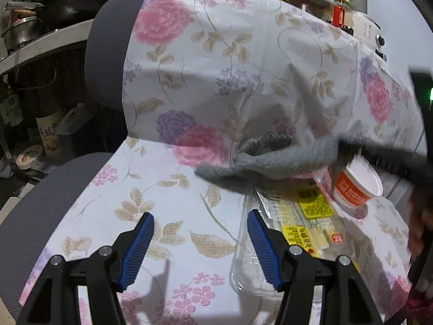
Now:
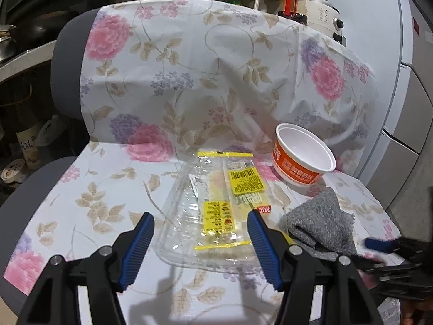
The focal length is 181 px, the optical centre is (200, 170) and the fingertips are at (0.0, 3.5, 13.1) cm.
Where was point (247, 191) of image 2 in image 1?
[319, 216]
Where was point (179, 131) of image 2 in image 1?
[240, 138]
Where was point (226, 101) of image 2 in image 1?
[292, 111]
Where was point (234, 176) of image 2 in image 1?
[300, 196]
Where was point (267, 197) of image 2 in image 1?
[336, 224]
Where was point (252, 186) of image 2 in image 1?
[321, 210]
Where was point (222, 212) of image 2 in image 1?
[302, 240]
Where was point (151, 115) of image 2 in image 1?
[210, 116]
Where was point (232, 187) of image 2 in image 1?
[302, 208]
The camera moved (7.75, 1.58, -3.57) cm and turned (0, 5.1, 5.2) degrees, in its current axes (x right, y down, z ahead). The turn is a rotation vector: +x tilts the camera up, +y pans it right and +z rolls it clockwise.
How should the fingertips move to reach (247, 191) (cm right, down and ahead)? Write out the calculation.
Match in image 1: (319, 216)
Lens distortion: too large to triangulate
Estimated depth: about 24.4 cm
Right of the camera: about 6.6 cm
Down from the camera: about 2.9 cm
Offset = (right, down, depth) - fingertips = (6.6, 2.9, 24.4) - (0.0, 3.5, 13.1) = (6.6, -0.6, 11.3) cm
Between the fingers? no
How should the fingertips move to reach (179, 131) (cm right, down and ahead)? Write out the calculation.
Match in image 1: (240, 138)
Lens distortion: small
With the camera's turn undone = (240, 138) rotated by (0, -5.1, -5.2) degrees = (220, 136)
Shift in x = 220 - 179 = 41 px
Pixels from centre = 220 - 200 = 20 px
Depth = (focal length * move right - pixels from centre * move ahead) / shift = (181 * 7.75 - 20 * (-3.57)) / 41 = (1402.75 - (-71.4)) / 41 = 1474.15 / 41 = 36.0 cm
Right of the camera: about -4.2 cm
Down from the camera: about -8.0 cm
Offset = (right, down, depth) - fingertips = (-4.2, -8.0, 36.0) - (0.0, 3.5, 13.1) = (-4.2, -11.5, 22.9) cm
Between the fingers? no
